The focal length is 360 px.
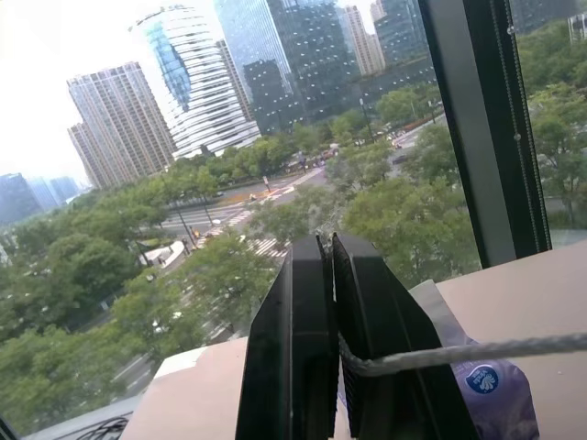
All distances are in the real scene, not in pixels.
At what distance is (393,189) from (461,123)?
0.37m

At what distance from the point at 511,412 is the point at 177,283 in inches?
41.80

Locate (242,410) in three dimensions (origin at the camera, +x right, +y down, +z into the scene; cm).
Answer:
(-0.9, 3.2, 6.0)

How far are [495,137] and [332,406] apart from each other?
0.79 meters

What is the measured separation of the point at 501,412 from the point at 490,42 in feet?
2.12

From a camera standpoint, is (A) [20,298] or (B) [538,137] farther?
(A) [20,298]

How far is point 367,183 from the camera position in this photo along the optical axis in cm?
114.4

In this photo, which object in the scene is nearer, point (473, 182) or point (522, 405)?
point (522, 405)

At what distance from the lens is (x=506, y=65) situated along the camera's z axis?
0.65m

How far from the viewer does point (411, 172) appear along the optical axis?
108.2cm

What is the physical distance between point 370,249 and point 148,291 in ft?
3.90

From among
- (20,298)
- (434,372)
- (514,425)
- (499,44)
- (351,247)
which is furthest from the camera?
(20,298)

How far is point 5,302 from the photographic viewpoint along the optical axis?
3.591ft

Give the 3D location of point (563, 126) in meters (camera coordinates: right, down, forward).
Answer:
(0.570, -0.201, 0.755)

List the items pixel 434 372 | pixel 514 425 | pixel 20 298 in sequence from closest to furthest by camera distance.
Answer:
pixel 434 372 → pixel 514 425 → pixel 20 298

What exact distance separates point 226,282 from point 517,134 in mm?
885

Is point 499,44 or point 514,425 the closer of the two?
point 514,425

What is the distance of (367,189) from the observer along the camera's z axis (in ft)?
3.77

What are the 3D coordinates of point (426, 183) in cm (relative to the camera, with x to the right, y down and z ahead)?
(39.1, -11.2, 106.2)

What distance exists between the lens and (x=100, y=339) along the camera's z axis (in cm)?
116.2

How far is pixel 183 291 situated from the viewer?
45.75 inches

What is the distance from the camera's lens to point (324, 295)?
0.224 ft

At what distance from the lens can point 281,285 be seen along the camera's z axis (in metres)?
0.07
